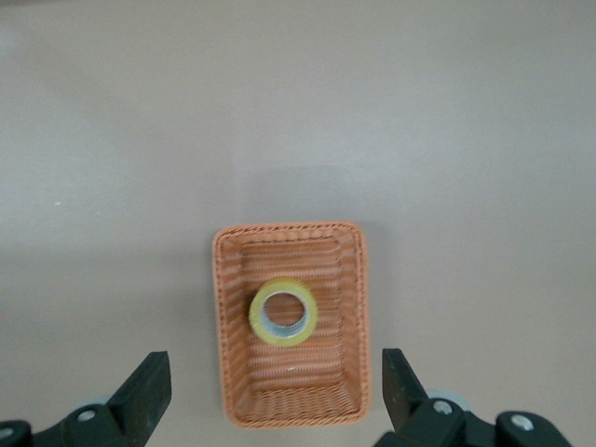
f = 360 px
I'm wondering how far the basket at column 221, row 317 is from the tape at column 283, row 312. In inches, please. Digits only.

4.3

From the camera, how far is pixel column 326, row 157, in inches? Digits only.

24.2

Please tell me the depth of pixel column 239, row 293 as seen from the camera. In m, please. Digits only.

0.625

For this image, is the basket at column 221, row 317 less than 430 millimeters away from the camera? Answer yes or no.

No

